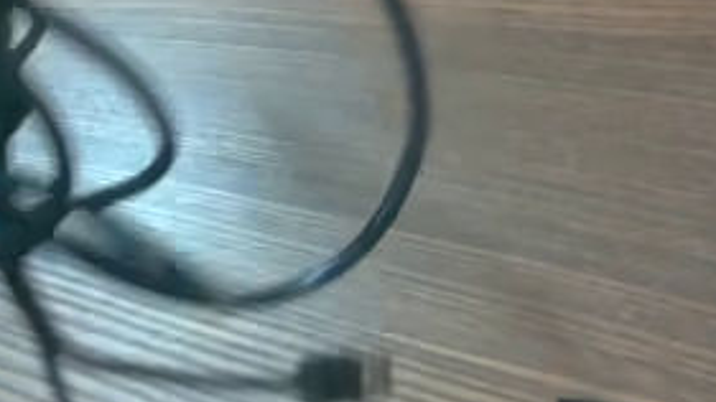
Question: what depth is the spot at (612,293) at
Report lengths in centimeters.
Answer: Close to 28.3 cm.

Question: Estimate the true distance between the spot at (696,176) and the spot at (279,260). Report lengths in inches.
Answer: Looks like 5.5 in.

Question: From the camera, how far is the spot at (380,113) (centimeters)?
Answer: The camera is 32.3 cm from the spot at (380,113).

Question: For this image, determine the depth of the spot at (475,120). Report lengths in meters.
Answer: That's 0.312 m.

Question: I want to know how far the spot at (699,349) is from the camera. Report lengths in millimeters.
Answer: I'd say 273 mm.

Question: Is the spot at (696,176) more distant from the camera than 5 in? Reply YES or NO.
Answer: YES

